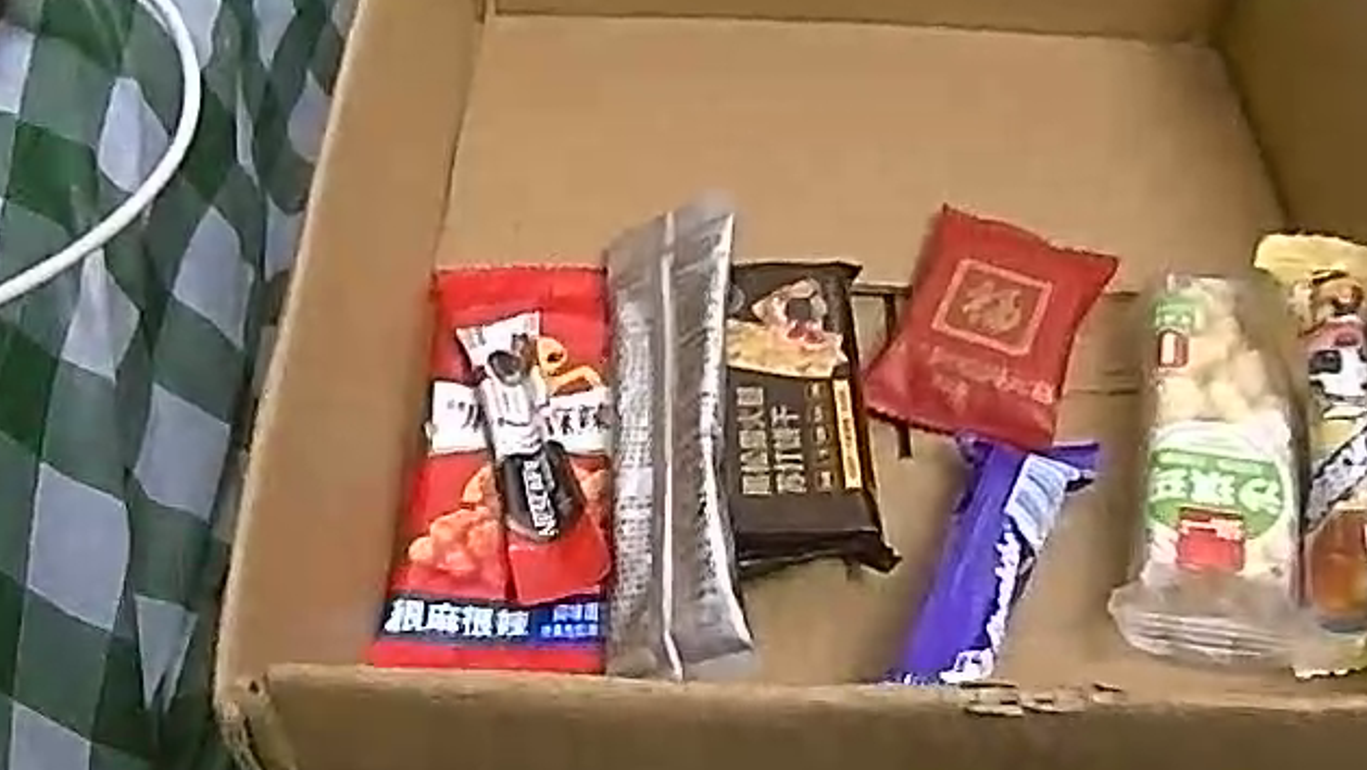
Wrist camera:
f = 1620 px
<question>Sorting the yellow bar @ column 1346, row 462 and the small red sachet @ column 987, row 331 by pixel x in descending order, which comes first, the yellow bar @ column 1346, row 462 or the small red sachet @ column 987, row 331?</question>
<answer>The yellow bar.</answer>
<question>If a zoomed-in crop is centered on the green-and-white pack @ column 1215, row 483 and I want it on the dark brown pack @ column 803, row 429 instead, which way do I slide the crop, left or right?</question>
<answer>Left.</answer>
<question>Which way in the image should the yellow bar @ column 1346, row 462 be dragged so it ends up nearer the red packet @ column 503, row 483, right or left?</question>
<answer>Left.</answer>
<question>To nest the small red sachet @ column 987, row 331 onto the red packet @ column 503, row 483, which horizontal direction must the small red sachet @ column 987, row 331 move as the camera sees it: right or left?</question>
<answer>Left.</answer>
